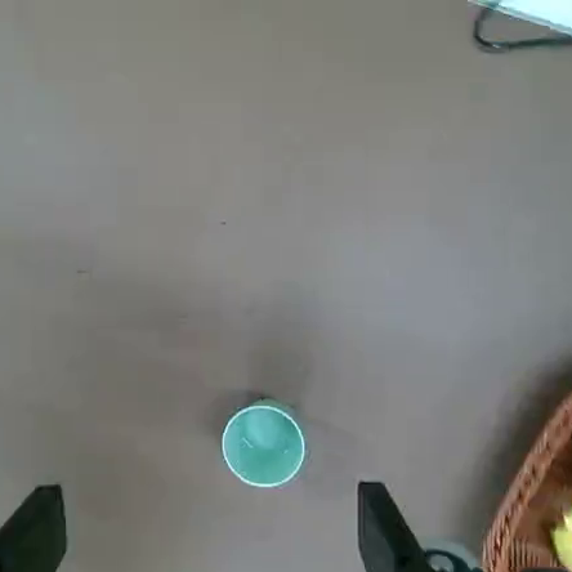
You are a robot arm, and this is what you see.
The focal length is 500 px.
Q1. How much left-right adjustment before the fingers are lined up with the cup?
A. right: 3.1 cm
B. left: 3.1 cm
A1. A

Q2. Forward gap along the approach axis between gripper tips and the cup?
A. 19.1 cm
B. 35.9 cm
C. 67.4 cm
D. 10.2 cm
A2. B

